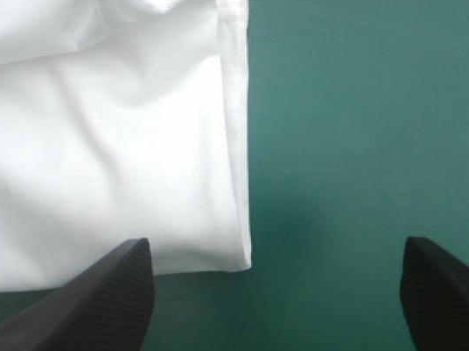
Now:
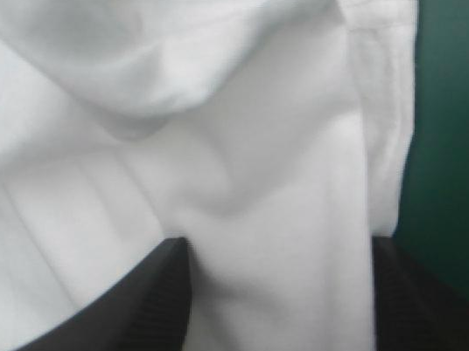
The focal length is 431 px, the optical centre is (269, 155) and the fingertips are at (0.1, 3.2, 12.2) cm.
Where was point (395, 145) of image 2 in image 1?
[239, 83]
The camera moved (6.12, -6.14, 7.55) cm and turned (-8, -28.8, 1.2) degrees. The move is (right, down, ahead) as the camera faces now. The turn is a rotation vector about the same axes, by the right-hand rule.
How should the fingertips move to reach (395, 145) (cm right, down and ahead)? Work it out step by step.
Match in image 1: (239, 83)
Lens distortion: small
Without the rotation = (239, 83) rotated by (8, 28.8, -1.2) degrees = (469, 5)
Disparity in y = 5 − 145 = -140 px
Pixels from centre = 5 − 155 = -150 px
Depth = (focal length × move down − pixels from centre × move ahead) ÷ disparity = (431 × (-6.14) − (-150) × 7.55) ÷ (-140) = (-2646.34 − (-1132.5)) ÷ (-140) = -1513.84 ÷ (-140) = 10.8 cm
Right of the camera = (x − centre x) × depth ÷ focal length = (395 − 269) × 10.8 ÷ 431 = 3.2 cm
Down from the camera = (y − centre y) × depth ÷ focal length = (145 − 155) × 10.8 ÷ 431 = -0.3 cm
Offset = (right, down, depth) − fingertips = (3.2, -0.3, 10.8) − (0.1, 3.2, 12.2) = (3.1, -3.5, -1.4) cm
Would the fingertips close on that exact spot? no
